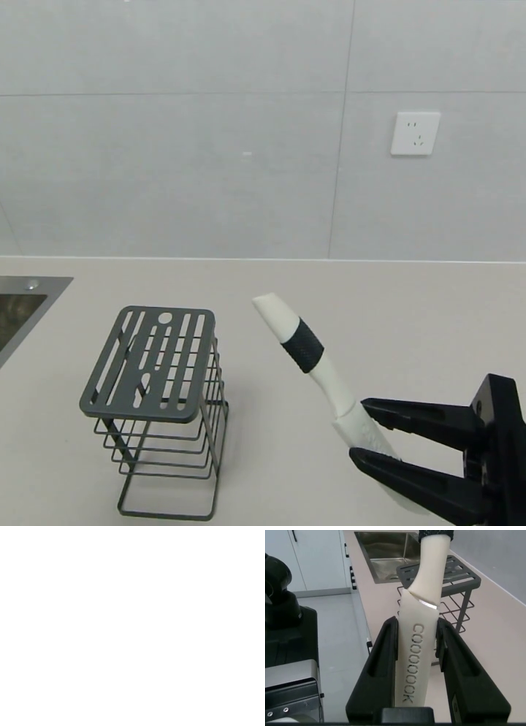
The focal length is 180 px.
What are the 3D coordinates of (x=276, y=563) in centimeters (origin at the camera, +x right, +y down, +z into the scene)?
(-24.0, -12.9, 36.9)

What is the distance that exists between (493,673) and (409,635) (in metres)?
0.365

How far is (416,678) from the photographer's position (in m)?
0.128

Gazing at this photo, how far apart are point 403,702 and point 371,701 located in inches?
3.00

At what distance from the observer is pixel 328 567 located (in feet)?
5.244

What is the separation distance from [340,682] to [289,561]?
106.6cm

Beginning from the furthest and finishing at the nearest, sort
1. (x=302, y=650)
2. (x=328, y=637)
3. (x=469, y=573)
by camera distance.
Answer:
1. (x=328, y=637)
2. (x=302, y=650)
3. (x=469, y=573)

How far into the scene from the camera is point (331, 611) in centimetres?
168.2

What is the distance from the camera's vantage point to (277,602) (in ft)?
1.325

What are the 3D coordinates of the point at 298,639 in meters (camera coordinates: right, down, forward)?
(-0.230, 0.027, 0.436)

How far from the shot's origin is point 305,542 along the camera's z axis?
143.1 centimetres

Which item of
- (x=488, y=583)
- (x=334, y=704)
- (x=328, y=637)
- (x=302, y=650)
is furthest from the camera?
(x=328, y=637)

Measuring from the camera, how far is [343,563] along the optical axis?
5.290 feet

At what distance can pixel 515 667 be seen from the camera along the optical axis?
0.405 metres

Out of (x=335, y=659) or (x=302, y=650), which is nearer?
(x=302, y=650)

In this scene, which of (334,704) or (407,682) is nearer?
(407,682)

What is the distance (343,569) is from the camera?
1.650 meters

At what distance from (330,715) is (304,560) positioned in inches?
48.13

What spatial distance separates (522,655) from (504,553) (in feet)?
1.675

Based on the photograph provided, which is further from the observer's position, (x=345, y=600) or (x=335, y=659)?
(x=345, y=600)

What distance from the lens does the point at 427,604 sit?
11.4 centimetres

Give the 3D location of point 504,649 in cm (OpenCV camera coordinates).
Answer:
(28.3, 5.6, 44.3)

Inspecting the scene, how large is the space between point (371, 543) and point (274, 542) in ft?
2.753
